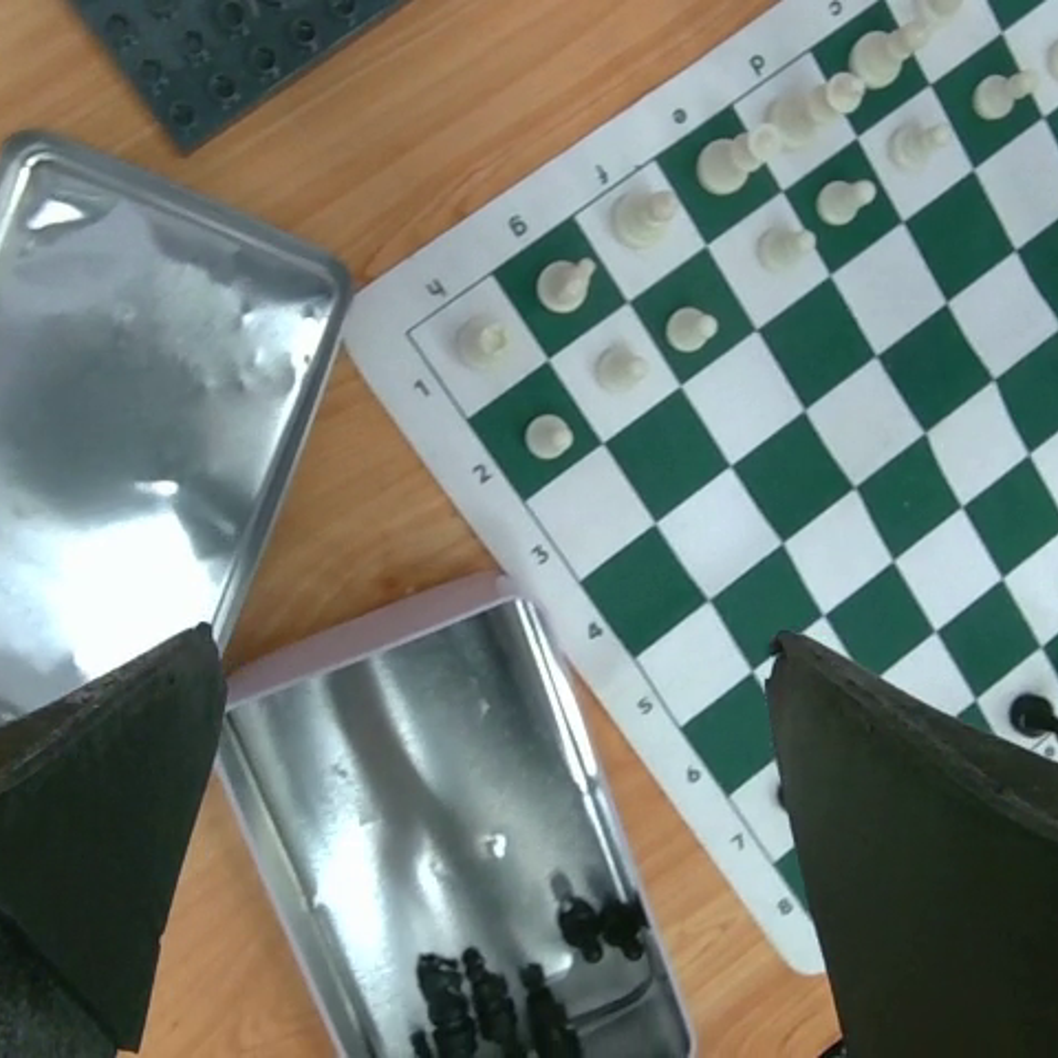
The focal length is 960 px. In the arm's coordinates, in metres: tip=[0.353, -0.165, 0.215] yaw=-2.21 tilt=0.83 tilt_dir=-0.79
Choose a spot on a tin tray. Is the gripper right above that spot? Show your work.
Tin tray: at (113, 391)
Going straight down, the gripper lands at: (408, 543)
Error right in the image ≈ -0.100 m
Error up in the image ≈ 0.052 m
Image right, in the arm's axes = (cos(yaw), sin(yaw)) = (cos(-2.21), sin(-2.21)) = (-0.597, -0.803)
Image up, in the arm's axes = (-sin(yaw), cos(yaw)) = (0.803, -0.597)
Move = error right × image right + error up × image up = -0.100 × (-0.597, -0.803) + 0.052 × (0.803, -0.597) = (0.101, 0.049) m
New position = tip + move = (0.353, -0.165) + (0.101, 0.049) = (0.454, -0.116) m
Length of the move = √(0.101² + 0.049²) = 0.112 m
Lined up (within 0.02 m)? 0.112 ≥ 0.02, so no
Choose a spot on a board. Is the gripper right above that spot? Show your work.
Board: at (977, 424)
Going straight down, the gripper lands at: (408, 543)
Error right in the image ≈ 0.231 m
Error up in the image ≈ 0.048 m
Image right, in the arm's axes = (cos(yaw), sin(yaw)) = (cos(-2.21), sin(-2.21)) = (-0.597, -0.803)
Image up, in the arm's axes = (-sin(yaw), cos(yaw)) = (0.803, -0.597)
Move = error right × image right + error up × image up = 0.231 × (-0.597, -0.803) + 0.048 × (0.803, -0.597) = (-0.099, -0.214) m
New position = tip + move = (0.353, -0.165) + (-0.099, -0.214) = (0.254, -0.379) m
Length of the move = √((-0.099)² + (-0.214)²) = 0.236 m
Lined up (within 0.02 m)? 0.236 ≥ 0.02, so no
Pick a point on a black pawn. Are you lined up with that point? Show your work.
Black pawn: at (1034, 721)
Going straight down, the gripper lands at: (408, 543)
Error right in the image ≈ 0.265 m
Error up in the image ≈ -0.076 m
Image right, in the arm's axes = (cos(yaw), sin(yaw)) = (cos(-2.21), sin(-2.21)) = (-0.597, -0.803)
Image up, in the arm's axes = (-sin(yaw), cos(yaw)) = (0.803, -0.597)
Move = error right × image right + error up × image up = 0.265 × (-0.597, -0.803) + (-0.076) × (0.803, -0.597) = (-0.219, -0.167) m
New position = tip + move = (0.353, -0.165) + (-0.219, -0.167) = (0.134, -0.332) m
Length of the move = √((-0.219)² + (-0.167)²) = 0.275 m
Lined up (within 0.02 m)? 0.275 ≥ 0.02, so no
